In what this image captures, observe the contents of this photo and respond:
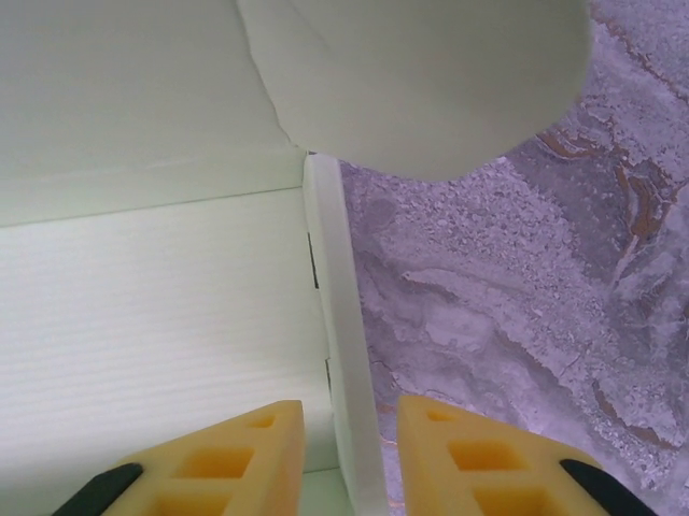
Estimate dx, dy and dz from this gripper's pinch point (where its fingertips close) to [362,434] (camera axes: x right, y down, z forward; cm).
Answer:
(0.2, 0.2, -0.4)

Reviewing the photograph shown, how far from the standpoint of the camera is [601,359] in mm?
155

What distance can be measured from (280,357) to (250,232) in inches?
1.76

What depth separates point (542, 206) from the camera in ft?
0.515

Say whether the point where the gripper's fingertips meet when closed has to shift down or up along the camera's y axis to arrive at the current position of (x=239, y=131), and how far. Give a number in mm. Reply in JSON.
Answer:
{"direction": "up", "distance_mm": 63}

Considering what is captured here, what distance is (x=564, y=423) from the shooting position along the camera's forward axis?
0.500 ft

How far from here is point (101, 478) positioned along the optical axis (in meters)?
0.061

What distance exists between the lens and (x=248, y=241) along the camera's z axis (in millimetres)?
147

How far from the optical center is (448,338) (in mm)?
152

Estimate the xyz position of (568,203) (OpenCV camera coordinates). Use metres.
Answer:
(0.084, -0.021, 0.157)

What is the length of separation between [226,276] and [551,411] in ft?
0.416

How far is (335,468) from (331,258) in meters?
0.092

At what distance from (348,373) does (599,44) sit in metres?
0.163

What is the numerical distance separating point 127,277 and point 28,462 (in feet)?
0.227

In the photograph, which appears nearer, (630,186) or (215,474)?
(215,474)

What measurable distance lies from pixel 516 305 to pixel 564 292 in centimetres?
1.9

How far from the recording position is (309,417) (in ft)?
0.476

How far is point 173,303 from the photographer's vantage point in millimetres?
145

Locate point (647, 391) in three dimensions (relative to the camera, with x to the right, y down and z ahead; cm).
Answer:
(11.2, 5.0, 15.5)

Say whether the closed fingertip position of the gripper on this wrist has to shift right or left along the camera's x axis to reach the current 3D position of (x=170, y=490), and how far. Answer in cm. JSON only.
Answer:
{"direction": "left", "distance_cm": 2.6}

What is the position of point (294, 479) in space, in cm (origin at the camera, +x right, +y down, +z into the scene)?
(-1.0, 4.4, 8.2)

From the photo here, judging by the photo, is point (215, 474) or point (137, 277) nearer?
point (215, 474)

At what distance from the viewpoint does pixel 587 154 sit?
0.522 ft

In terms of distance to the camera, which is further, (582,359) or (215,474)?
(582,359)

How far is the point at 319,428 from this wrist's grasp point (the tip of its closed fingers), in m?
0.057
